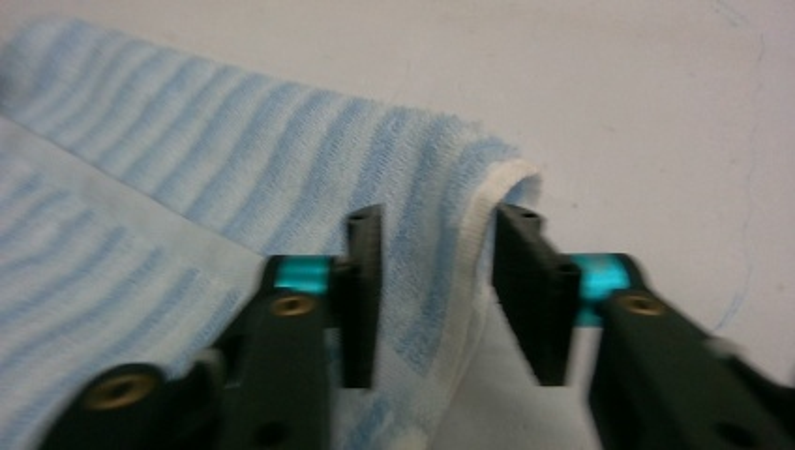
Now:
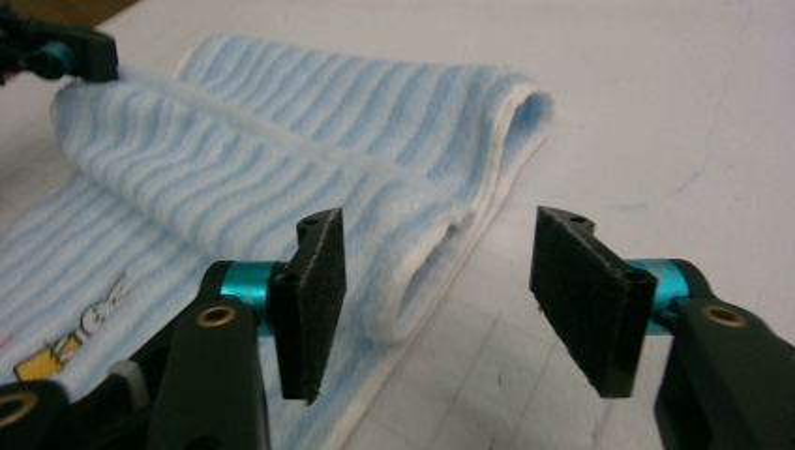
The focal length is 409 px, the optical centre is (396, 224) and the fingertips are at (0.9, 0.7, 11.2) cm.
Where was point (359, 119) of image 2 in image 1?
[259, 183]
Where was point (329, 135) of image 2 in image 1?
[213, 208]
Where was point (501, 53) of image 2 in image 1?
[456, 76]
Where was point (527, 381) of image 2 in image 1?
out of view
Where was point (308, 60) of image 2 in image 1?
[186, 74]
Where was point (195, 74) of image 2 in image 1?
[16, 79]
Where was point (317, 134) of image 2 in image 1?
[196, 204]
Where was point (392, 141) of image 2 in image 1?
[309, 227]
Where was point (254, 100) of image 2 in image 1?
[102, 134]
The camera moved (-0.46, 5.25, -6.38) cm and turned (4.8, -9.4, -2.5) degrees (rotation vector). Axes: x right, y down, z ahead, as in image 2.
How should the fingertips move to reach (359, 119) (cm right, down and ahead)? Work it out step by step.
Same point in image 1: (259, 183)
Lens distortion: small
Without the rotation = (259, 183) rotated by (-4.8, 9.4, 2.5) degrees = (332, 214)
Shift in y = 214 - 119 = 95 px
Pixels from centre = 214 - 224 = -10 px
Depth = (focal length · move down - pixels from centre · move ahead) / shift = (409 · 5.25 - (-10) · (-6.38)) / 95 = (2147.25 - 63.8) / 95 = 2083.45 / 95 = 21.9 cm
Right of the camera = (x - centre x) · depth / focal length = (359 - 396) · 21.9 / 409 = -2.0 cm
Down from the camera = (y - centre y) · depth / focal length = (119 - 224) · 21.9 / 409 = -5.6 cm
Offset = (right, down, depth) - fingertips = (-2.0, -5.6, 21.9) - (0.9, 0.7, 11.2) = (-2.9, -6.3, 10.7) cm
Between the fingers? no
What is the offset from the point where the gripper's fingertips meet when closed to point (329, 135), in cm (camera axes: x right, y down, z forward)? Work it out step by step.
Same point in image 1: (213, 208)
Lens distortion: small
Without the rotation = (213, 208) rotated by (-4.8, 9.4, 2.5) degrees = (289, 236)
Shift in y = 236 - 135 = 101 px
Pixels from centre = 236 - 224 = 12 px
Depth = (focal length · move down - pixels from centre · move ahead) / shift = (409 · 5.25 - 12 · (-6.38)) / 101 = (2147.25 - (-76.56)) / 101 = 2223.81 / 101 = 22.0 cm
Right of the camera = (x - centre x) · depth / focal length = (329 - 396) · 22.0 / 409 = -3.6 cm
Down from the camera = (y - centre y) · depth / focal length = (135 - 224) · 22.0 / 409 = -4.8 cm
Offset = (right, down, depth) - fingertips = (-3.6, -4.8, 22.0) - (0.9, 0.7, 11.2) = (-4.5, -5.5, 10.8) cm
Between the fingers? no
